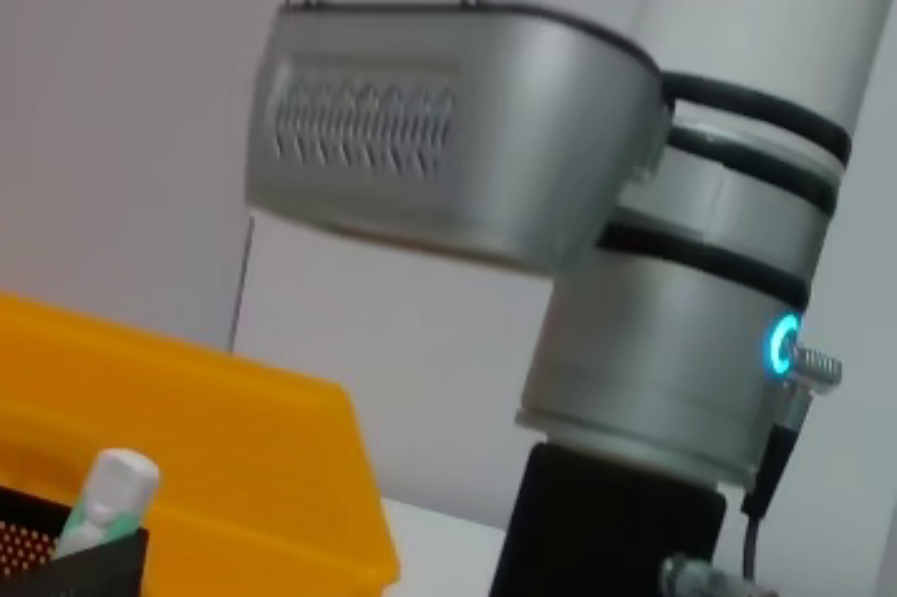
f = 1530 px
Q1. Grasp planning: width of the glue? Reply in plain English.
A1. Maybe 1.5 cm.

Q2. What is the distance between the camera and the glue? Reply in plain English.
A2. That's 36.3 cm.

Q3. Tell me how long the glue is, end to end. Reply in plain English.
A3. 2.4 cm end to end.

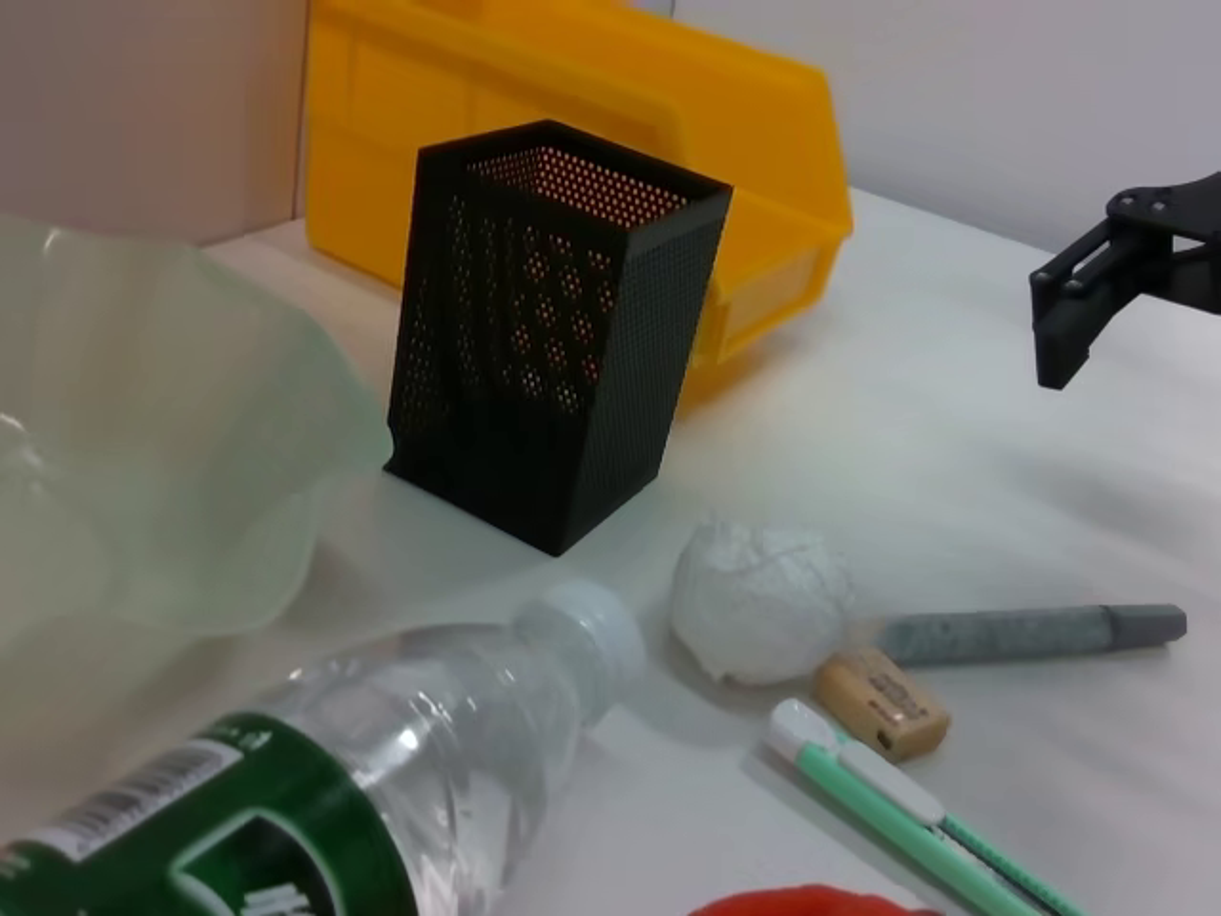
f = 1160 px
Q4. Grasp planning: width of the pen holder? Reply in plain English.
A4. Maybe 9.8 cm.

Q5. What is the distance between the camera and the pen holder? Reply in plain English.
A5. That's 33.3 cm.

